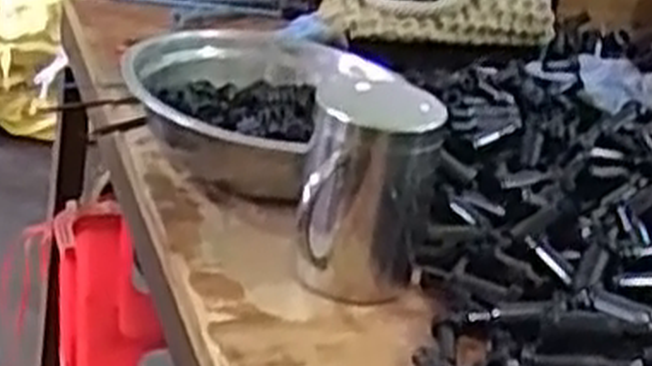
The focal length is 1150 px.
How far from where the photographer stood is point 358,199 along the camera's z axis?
69.6 centimetres

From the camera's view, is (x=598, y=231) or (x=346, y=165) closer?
(x=346, y=165)

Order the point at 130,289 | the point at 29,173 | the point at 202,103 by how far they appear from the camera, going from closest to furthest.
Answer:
1. the point at 202,103
2. the point at 130,289
3. the point at 29,173

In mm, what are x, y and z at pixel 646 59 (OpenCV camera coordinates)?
(277, -107, 997)

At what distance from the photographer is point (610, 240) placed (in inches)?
29.20

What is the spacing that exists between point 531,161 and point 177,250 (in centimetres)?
29.5

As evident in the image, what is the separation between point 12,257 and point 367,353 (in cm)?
69.6

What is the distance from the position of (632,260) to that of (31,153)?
1792 mm

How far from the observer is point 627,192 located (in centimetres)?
83.2

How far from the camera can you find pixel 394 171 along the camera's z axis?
68.8 cm

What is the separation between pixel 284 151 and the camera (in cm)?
74.5

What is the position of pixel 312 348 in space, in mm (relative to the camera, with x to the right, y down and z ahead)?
(-8, 92, 650)

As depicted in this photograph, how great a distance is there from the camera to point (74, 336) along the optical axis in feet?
3.956

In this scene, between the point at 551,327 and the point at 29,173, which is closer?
the point at 551,327

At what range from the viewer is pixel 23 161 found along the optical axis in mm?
2281

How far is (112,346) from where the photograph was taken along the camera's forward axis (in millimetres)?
1233

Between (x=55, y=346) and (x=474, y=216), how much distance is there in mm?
597

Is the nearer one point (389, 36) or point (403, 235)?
point (403, 235)

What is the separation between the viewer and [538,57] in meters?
1.060

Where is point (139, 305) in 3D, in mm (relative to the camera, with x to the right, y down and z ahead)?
(-197, 129, 1223)

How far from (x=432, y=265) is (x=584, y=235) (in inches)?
4.04

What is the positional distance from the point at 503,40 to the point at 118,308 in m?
0.487

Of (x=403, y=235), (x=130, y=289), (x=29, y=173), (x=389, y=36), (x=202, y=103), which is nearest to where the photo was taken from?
(x=403, y=235)
